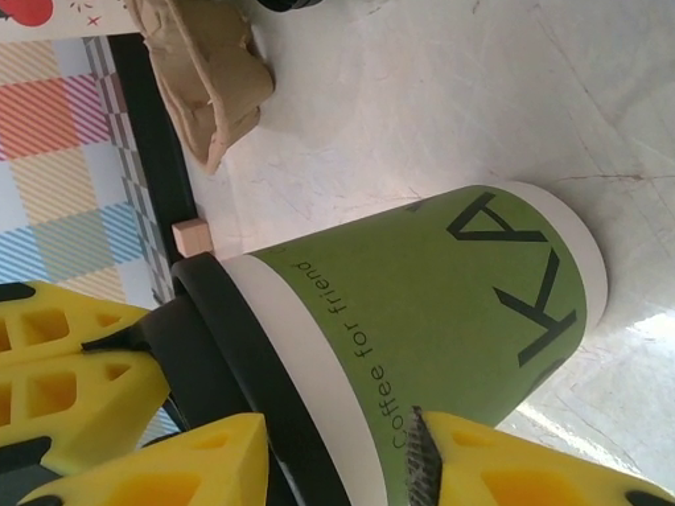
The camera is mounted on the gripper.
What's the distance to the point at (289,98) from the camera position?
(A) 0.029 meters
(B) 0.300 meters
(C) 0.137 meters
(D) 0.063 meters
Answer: B
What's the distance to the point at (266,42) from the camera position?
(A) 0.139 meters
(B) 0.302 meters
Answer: B
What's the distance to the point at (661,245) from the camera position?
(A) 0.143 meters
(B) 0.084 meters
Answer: A
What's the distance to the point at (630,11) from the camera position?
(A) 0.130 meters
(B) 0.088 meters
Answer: A
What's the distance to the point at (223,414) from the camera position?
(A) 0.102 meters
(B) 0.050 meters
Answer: A
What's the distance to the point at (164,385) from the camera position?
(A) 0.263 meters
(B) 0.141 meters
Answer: B
